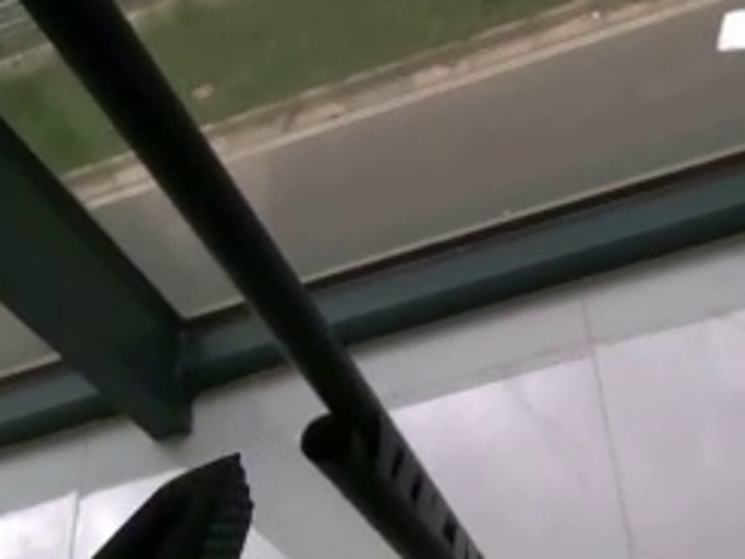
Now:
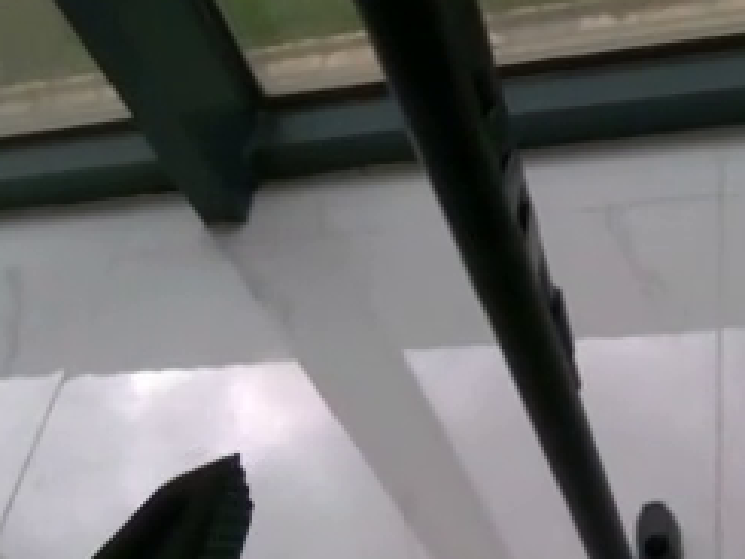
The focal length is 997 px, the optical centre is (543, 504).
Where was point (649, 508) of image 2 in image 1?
out of view
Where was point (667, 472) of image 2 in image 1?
out of view
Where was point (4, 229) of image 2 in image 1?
out of view
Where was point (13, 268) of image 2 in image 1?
out of view
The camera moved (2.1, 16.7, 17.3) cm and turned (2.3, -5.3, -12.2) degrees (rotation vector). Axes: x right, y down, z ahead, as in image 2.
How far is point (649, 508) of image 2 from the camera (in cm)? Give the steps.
In image 1: out of view, so can't triangulate
Depth by eye ≈ 73.2 cm
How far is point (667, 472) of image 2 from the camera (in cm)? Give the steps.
In image 1: out of view, so can't triangulate
Depth by eye ≈ 76.5 cm
